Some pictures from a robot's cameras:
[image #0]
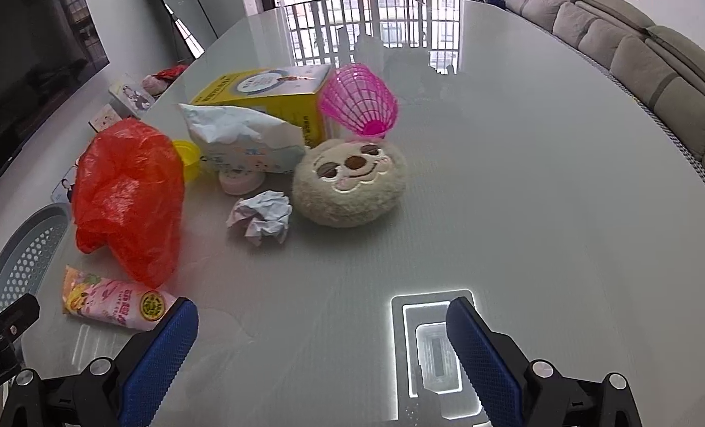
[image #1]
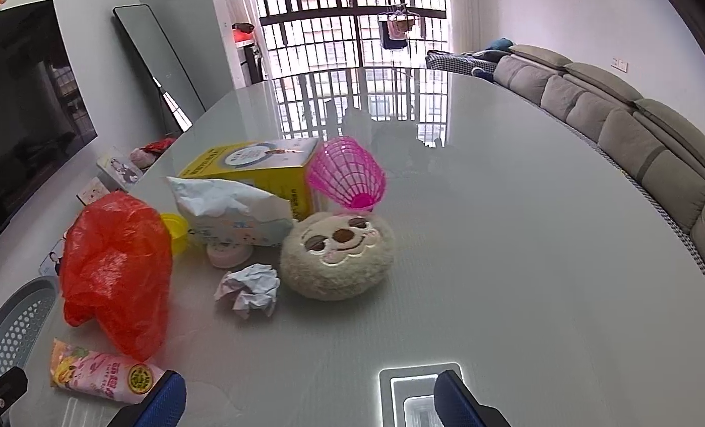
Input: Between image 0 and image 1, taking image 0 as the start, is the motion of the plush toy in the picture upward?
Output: No.
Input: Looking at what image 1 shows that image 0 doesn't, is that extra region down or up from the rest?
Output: Up.
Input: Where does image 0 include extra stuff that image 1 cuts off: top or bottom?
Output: Bottom.
